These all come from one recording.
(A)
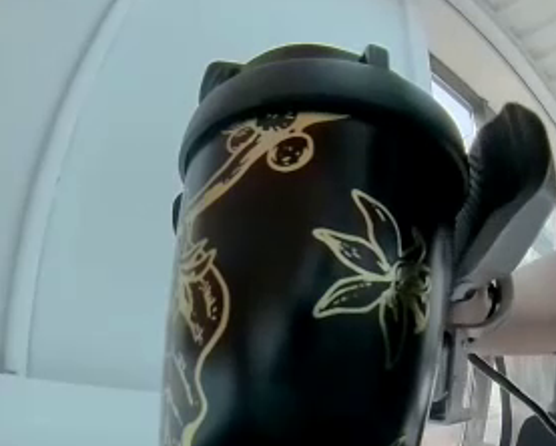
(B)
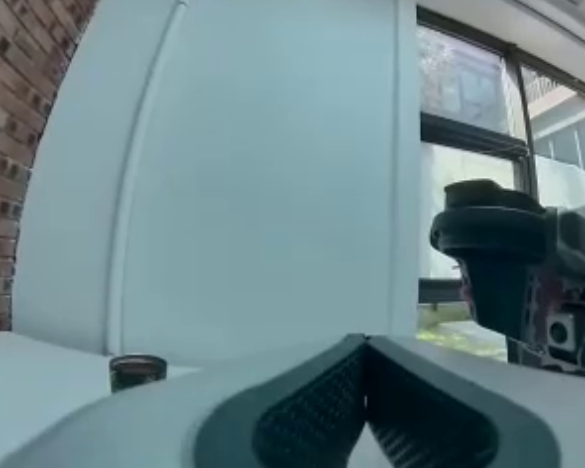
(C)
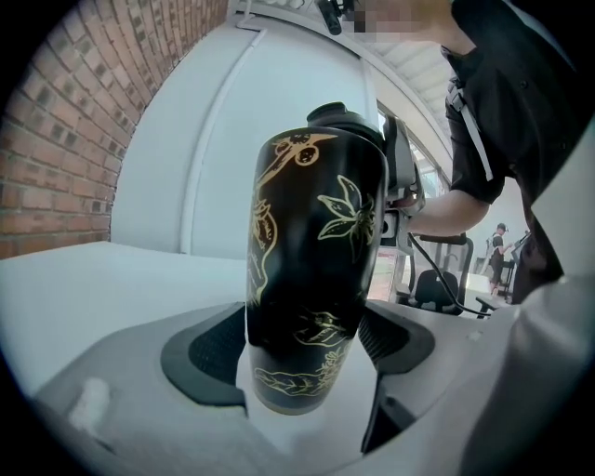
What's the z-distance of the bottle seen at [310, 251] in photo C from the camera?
Somewhere near 6.9 cm.
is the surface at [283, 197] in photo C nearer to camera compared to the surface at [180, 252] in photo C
Yes.
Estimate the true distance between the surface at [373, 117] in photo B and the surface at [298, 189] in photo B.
Best guess: 39.1 cm.
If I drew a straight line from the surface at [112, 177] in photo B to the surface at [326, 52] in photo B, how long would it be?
Best guess: 86.7 cm.
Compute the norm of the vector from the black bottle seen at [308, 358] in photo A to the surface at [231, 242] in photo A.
Best guess: 3.6 cm.
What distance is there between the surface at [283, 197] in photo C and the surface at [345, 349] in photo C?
Approximately 11.1 cm.
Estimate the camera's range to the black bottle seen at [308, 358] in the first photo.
The camera is 6.6 cm from the black bottle seen at [308, 358] in the first photo.
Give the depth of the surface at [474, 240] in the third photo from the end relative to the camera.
Somewhere near 8.8 cm.
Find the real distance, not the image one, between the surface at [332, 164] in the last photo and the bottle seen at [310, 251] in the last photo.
Looks like 4.6 cm.
